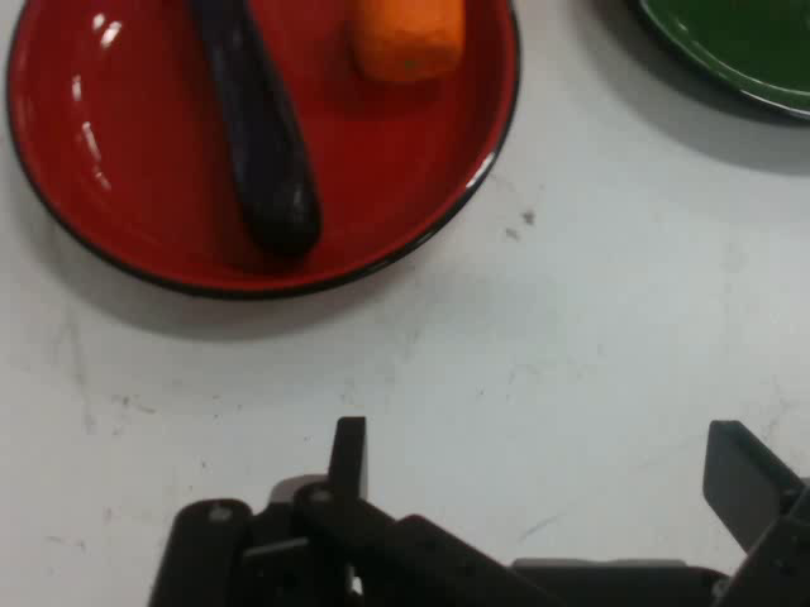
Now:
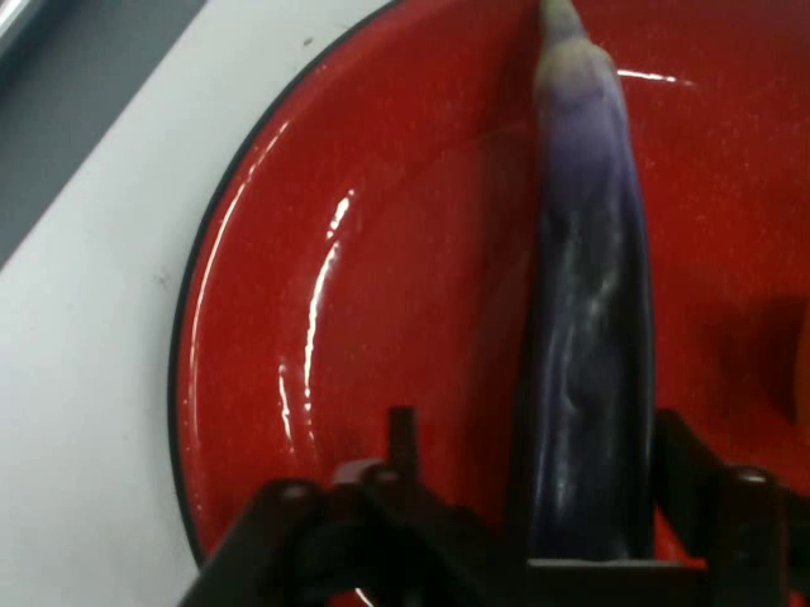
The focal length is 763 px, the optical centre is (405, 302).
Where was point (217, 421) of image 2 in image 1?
[52, 166]
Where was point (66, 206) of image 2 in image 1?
out of view
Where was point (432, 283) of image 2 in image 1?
[159, 74]
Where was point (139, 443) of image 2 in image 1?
[16, 222]
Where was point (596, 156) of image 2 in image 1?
out of view
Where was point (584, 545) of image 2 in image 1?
[253, 121]
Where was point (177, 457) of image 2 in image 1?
[34, 185]
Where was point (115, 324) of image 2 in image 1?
out of view
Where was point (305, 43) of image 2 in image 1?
out of view
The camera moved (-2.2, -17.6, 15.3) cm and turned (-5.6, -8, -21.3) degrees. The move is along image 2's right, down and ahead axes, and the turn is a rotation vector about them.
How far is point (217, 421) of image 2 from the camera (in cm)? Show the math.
Same point in image 1: (52, 166)
Lens distortion: small
With the camera's turn undone = (52, 166) rotated by (5.6, 8, 21.3) degrees = (248, -1)
Shift in y = -1 - 421 = -422 px
Pixels from centre = -1 - 302 = -303 px
Depth = (focal length * move down - pixels from centre * move ahead) / shift = (763 * (-17.6) - (-303) * 15.3) / (-422) = (-13428.8 - (-4635.9)) / (-422) = -8792.9 / (-422) = 20.8 cm
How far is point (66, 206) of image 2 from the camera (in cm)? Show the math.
Same point in image 1: out of view, so can't triangulate
Depth ~ 25.4 cm
